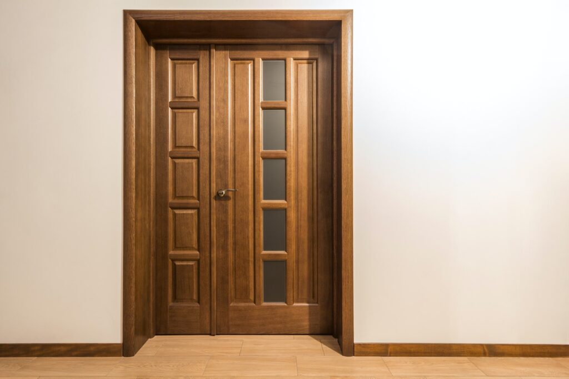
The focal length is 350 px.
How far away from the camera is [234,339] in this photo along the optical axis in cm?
224

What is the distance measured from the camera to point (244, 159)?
230 cm

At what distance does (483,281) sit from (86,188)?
2.38 metres

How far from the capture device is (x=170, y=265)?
90.7 inches

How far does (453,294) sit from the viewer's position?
2.04 meters

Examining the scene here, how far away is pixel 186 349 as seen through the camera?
2092 mm

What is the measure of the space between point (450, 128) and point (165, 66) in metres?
1.82

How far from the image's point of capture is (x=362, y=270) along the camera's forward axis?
2045 mm

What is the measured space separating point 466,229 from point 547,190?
1.69 ft

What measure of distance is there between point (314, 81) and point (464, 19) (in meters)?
0.93

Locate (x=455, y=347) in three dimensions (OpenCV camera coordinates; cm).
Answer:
(99, 91, 203)

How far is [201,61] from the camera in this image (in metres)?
2.29

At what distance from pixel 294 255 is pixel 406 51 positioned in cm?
142

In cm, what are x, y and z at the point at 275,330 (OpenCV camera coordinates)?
(-6, 92, 230)

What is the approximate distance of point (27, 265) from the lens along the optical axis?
2039 mm

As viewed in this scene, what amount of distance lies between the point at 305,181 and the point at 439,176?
0.81 m

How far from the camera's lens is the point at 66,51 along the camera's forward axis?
2.04m

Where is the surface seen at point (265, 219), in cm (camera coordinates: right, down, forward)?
(-13, 20, 232)
